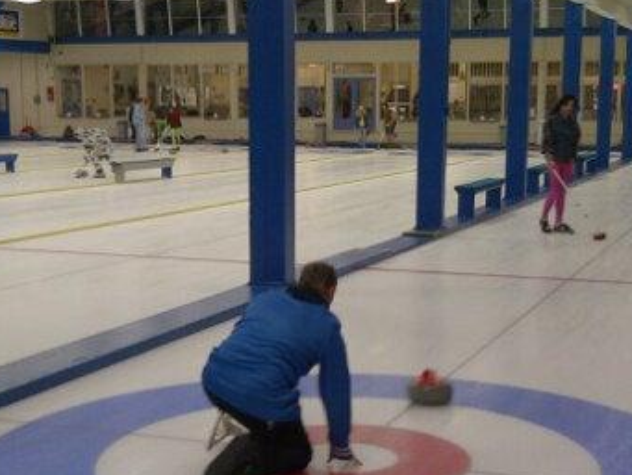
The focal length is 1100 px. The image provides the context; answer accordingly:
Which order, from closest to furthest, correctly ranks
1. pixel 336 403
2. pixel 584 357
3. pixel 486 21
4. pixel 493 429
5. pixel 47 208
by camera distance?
pixel 336 403 < pixel 493 429 < pixel 584 357 < pixel 47 208 < pixel 486 21

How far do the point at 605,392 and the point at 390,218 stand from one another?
34.2ft

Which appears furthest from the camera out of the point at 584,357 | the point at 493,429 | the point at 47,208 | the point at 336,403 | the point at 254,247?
the point at 47,208

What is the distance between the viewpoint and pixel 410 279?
36.2 feet

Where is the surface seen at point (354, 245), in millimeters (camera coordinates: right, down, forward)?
(482, 106, 13630)

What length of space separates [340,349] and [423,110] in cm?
1020

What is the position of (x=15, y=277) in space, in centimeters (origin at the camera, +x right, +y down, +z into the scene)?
(-293, 39, 1079)

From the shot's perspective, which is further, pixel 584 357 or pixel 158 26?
pixel 158 26

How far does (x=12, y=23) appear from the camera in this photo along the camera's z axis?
4392 centimetres

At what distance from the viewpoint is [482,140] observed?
1663 inches

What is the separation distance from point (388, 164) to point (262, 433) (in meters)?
26.6

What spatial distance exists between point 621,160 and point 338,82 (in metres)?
14.8

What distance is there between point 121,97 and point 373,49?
11.0 metres

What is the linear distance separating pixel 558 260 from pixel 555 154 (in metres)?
2.43

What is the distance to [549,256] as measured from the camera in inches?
496

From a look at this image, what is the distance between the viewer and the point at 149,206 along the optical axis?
59.6 feet

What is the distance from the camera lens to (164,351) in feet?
25.6

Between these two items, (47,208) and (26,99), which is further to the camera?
(26,99)

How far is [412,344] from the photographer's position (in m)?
8.02

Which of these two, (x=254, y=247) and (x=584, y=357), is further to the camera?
(x=254, y=247)

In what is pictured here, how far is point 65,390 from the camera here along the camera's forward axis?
22.0 ft

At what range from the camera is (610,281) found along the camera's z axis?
10887mm

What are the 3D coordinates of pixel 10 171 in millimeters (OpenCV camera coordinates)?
(-7058, -1507, 25714)
